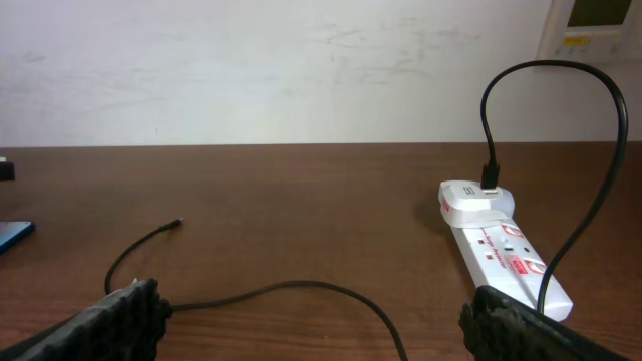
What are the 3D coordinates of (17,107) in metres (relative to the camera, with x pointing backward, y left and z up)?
(-0.630, 0.586, 0.140)

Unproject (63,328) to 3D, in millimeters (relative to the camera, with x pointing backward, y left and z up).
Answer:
(-64, 50, -29)

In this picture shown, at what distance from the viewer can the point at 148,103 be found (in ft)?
2.01

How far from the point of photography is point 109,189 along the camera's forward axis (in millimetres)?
506

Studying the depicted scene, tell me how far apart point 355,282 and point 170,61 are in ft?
1.63

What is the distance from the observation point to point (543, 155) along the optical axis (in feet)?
1.83

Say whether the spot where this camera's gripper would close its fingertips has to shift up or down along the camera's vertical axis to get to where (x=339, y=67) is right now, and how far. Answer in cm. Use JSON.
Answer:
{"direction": "up", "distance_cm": 22.8}

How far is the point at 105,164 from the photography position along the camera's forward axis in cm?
58.4

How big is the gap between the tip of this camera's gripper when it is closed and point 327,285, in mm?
237

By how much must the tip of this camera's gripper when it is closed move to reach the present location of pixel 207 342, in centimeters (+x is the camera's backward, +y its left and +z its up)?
(-17.8, 9.3, -10.2)

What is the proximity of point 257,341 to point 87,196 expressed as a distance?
15.21 inches

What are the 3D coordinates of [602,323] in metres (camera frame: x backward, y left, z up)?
(-0.274, -0.242, -0.122)

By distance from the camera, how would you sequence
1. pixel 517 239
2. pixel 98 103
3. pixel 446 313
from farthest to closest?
pixel 98 103
pixel 517 239
pixel 446 313

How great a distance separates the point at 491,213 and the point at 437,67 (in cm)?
30.9

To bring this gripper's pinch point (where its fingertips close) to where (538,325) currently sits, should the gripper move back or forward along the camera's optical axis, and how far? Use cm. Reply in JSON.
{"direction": "back", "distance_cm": 2.7}

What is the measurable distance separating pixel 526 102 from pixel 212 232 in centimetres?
56.5

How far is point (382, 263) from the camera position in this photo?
0.35m

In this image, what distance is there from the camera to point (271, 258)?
35.9 cm

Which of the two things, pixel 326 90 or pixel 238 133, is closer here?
pixel 326 90

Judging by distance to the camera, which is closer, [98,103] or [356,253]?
[356,253]

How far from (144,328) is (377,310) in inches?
9.54

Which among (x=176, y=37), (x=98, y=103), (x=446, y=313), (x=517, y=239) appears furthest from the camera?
(x=98, y=103)

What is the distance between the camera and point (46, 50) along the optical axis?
57.4 cm

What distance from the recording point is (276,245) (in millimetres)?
377

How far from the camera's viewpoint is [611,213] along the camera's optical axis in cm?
40.7

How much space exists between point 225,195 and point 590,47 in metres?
0.61

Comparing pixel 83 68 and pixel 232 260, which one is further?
pixel 83 68
